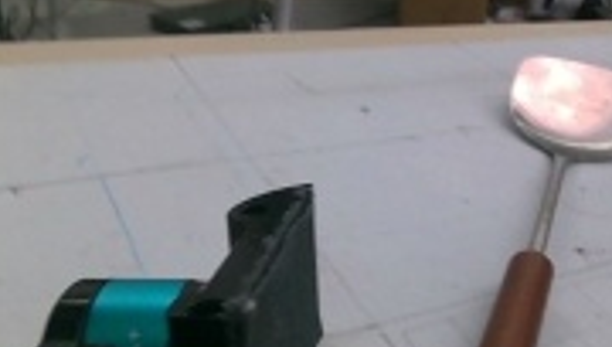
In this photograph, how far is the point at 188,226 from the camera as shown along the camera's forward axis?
302 mm

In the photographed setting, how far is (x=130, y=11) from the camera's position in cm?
253.4

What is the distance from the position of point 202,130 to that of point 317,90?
86 mm

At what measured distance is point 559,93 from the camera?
42.6 cm

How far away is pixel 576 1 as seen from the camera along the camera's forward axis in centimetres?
251.8

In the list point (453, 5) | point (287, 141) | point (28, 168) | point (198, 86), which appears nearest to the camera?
point (28, 168)

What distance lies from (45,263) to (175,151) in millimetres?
94

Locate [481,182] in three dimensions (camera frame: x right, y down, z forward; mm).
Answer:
(85, 4, 348)

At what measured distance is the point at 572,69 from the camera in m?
0.445

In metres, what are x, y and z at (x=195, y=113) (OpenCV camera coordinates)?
(-0.054, -0.030, 0.394)

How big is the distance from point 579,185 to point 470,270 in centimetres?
10.4

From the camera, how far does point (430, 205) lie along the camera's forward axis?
326mm

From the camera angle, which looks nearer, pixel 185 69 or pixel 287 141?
pixel 287 141

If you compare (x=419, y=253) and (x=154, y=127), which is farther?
(x=154, y=127)

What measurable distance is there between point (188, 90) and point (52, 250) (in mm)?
156

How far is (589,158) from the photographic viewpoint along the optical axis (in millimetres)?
380

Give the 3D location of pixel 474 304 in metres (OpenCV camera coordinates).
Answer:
(0.062, 0.048, 0.266)

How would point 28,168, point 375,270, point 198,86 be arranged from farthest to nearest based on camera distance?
1. point 198,86
2. point 28,168
3. point 375,270

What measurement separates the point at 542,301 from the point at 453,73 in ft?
0.834

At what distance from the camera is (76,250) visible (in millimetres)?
285

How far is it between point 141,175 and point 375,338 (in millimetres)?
139

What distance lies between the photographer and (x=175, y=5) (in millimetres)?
2608

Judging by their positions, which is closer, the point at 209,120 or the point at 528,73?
the point at 209,120
